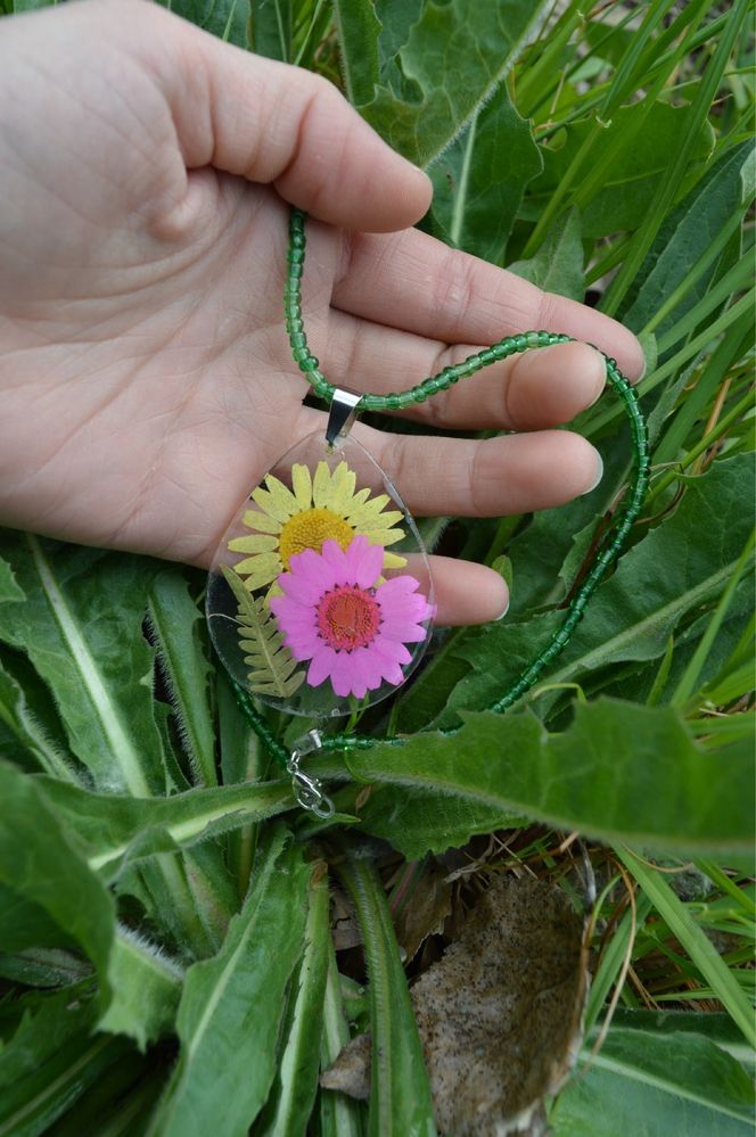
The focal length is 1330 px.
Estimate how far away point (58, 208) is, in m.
0.263
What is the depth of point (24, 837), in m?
0.220
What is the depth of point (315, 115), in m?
0.270
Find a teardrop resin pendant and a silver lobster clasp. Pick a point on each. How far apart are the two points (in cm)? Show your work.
Teardrop resin pendant: pixel (322, 585), depth ~ 27.9 cm
Silver lobster clasp: pixel (307, 781), depth ~ 28.4 cm
Difference in the image plane ~ 4.2 cm
Depth difference = 28.4 - 27.9 = 0.5 cm
Total distance = sqrt(difference in the image plane**2 + depth difference**2) = sqrt(4.2**2 + 0.5**2) = 4.2 cm
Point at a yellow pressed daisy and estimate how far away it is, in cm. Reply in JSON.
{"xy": [311, 521], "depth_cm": 28.3}
